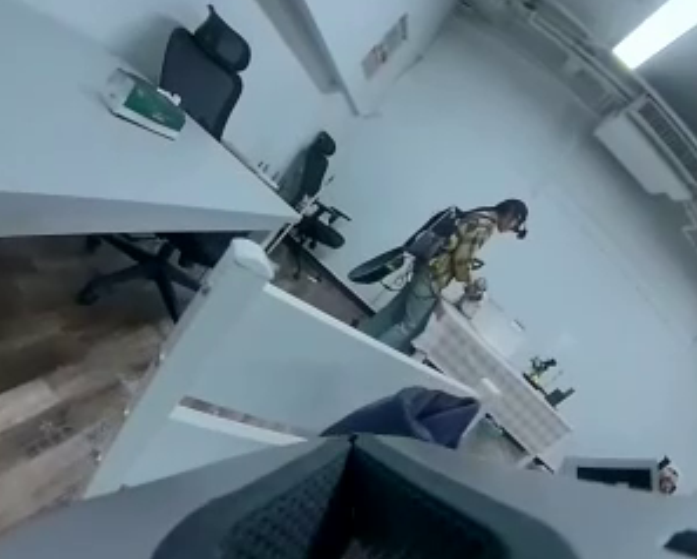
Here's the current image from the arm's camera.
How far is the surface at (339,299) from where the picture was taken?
approximately 3.19 m
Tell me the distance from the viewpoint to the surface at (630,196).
approximately 2.84 m
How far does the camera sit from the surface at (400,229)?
approximately 3.25 m
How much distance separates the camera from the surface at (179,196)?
approximately 0.47 m
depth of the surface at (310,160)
approximately 2.84 m
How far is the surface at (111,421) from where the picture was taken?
approximately 0.84 m
